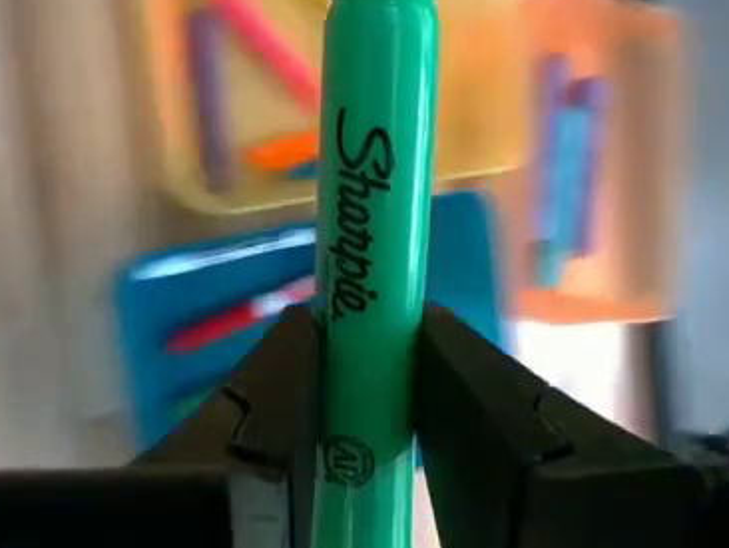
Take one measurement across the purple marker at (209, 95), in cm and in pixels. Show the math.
Real size ~ 8.8 cm
Edges: (203, 8), (216, 191)
Apparent size = sqrt((216 - 203)**2 + (191 - 8)**2) = 183 px
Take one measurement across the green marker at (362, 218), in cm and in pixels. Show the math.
Real size ~ 1.5 cm
Edges: (320, 217), (428, 220)
Apparent size = sqrt((428 - 320)**2 + (220 - 217)**2) = 108 px
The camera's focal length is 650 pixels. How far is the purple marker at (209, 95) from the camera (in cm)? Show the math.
Distance = focal length * real size / apparent size = 650 * 8.8 / 183 = 31.3 cm
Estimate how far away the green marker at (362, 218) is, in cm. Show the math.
Distance = focal length * real size / apparent size = 650 * 1.5 / 108 = 9.0 cm
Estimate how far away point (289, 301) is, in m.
0.339
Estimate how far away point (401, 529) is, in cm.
9.4
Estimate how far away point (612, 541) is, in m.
0.046
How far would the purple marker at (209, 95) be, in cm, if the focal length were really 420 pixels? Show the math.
Distance = focal length * real size / apparent size = 420 * 8.8 / 183 = 20.2 cm
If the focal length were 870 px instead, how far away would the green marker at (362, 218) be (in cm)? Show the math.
Distance = focal length * real size / apparent size = 870 * 1.5 / 108 = 12.1 cm
